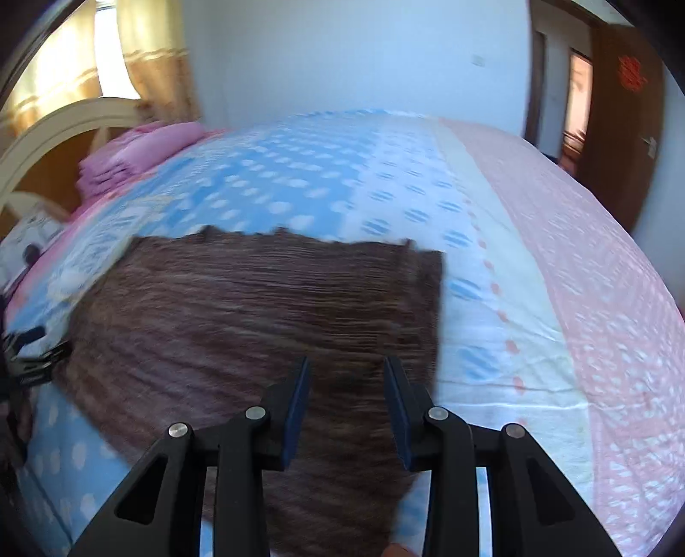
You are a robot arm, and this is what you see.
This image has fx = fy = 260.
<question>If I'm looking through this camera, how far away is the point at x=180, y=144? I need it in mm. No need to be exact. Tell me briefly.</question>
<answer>Somewhere near 884 mm.</answer>
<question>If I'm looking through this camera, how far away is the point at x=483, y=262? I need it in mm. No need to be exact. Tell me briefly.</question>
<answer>Somewhere near 230 mm.</answer>
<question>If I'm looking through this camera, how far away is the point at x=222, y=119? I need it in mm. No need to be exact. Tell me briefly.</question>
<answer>Somewhere near 1702 mm.</answer>
